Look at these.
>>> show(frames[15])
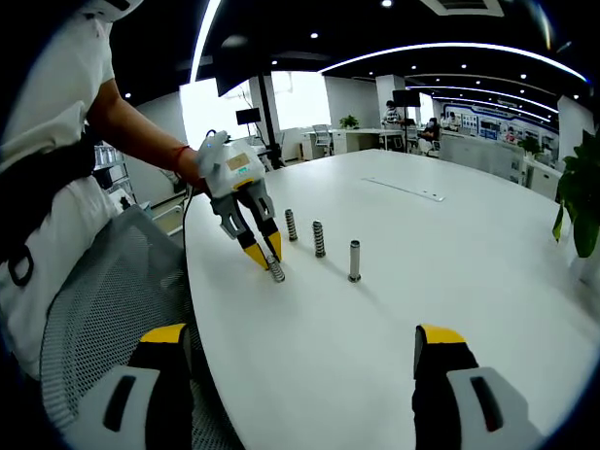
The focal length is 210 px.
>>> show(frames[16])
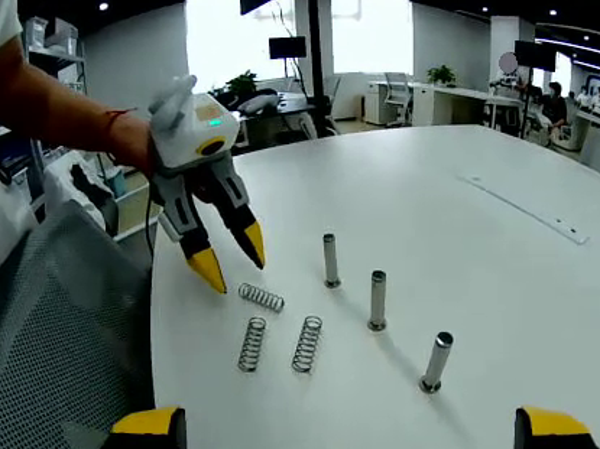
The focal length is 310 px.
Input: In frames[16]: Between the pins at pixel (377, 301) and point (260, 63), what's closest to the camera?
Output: The pins at pixel (377, 301).
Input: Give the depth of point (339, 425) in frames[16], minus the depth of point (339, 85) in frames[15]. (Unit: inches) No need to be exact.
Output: -186 inches.
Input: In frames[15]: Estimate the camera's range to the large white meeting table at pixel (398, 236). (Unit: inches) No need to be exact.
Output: 13 inches.
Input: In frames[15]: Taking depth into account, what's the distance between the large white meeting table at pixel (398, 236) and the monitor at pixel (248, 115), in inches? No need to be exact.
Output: 179 inches.
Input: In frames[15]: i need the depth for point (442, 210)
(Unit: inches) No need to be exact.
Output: 16 inches.
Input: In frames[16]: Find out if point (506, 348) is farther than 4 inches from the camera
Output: Yes.
